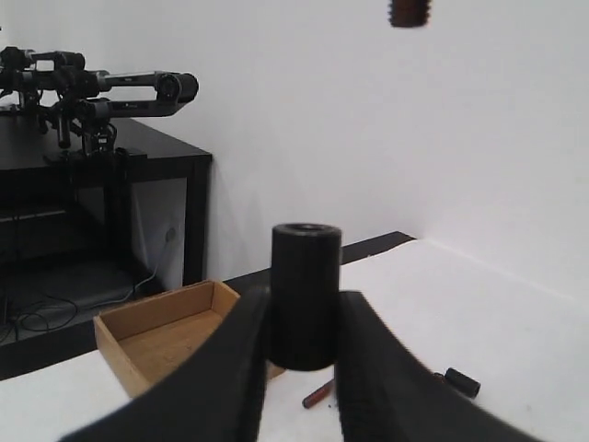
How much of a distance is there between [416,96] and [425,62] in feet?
0.207

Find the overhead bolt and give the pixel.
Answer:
(406, 10)

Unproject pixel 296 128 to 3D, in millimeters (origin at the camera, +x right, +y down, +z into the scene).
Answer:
(4, -183, 1140)

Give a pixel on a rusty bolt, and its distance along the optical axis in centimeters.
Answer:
(318,394), 45.7 centimeters

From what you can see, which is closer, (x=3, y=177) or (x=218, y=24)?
(x=3, y=177)

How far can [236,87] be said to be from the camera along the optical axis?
1307 millimetres

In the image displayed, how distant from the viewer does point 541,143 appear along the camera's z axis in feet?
2.329

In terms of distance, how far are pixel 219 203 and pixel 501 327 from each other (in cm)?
102.9

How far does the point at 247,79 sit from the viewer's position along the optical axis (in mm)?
1265

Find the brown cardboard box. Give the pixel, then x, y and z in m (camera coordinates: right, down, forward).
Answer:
(155, 310), at (-0.165, 0.130, 0.542)

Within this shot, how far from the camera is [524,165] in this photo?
738mm

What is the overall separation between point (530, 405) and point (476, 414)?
49.4cm

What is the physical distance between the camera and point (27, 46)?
3047mm

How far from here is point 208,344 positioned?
87 millimetres

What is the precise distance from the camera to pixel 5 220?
8.093 ft

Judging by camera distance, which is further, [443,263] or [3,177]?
[3,177]

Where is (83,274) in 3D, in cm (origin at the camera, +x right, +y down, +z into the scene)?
(-96.8, 33.5, 209.1)

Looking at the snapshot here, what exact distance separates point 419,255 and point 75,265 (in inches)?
72.74

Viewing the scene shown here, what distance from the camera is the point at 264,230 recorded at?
4.320 ft

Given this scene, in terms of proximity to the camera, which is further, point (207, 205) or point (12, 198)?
point (207, 205)

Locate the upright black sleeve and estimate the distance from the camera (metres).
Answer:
(305, 276), 0.107 metres
